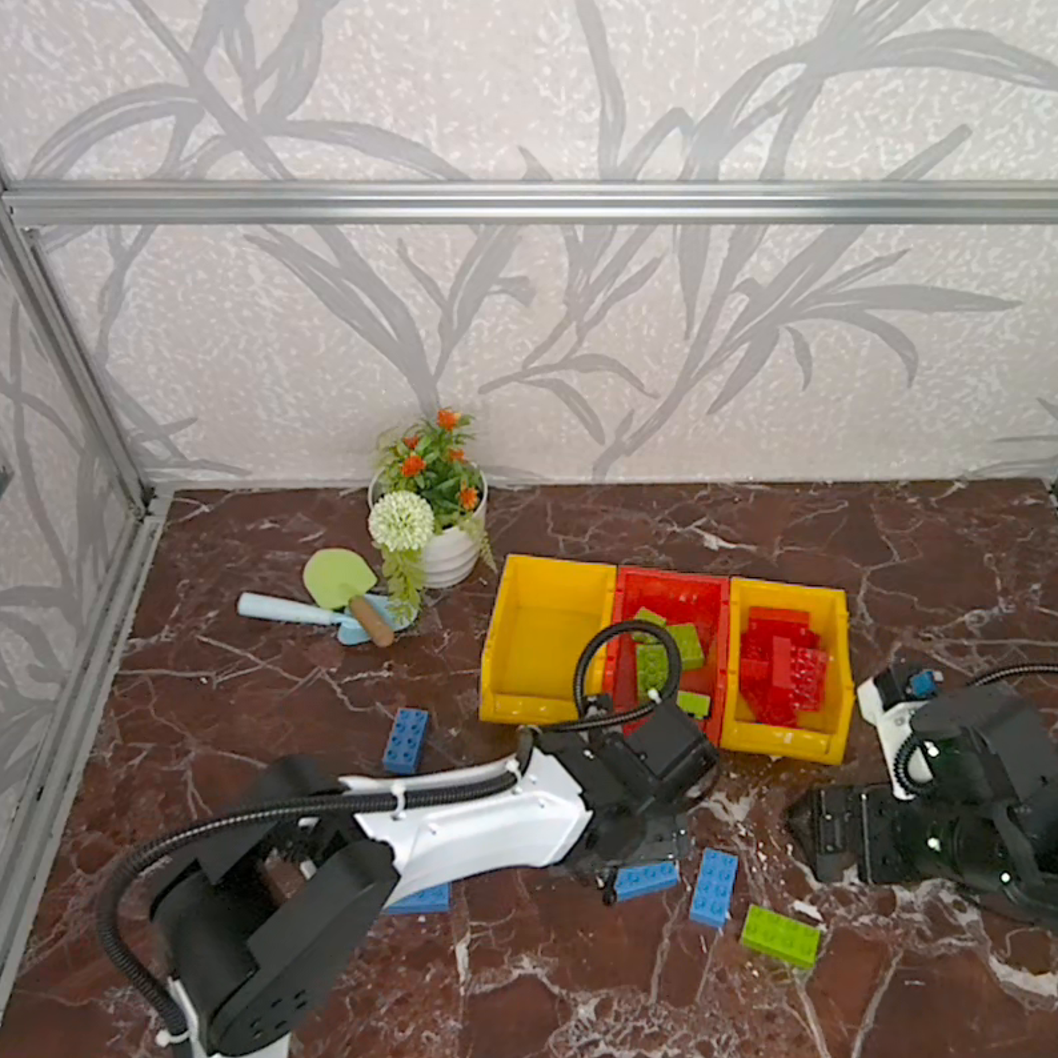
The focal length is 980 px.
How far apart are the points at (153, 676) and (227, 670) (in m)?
0.079
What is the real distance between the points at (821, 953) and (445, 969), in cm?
33.1
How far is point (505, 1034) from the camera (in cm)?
82.8
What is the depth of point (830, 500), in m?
1.225
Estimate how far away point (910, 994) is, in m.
0.848
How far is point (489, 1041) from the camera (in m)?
0.823
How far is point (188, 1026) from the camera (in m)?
0.530
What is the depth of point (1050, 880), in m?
0.525
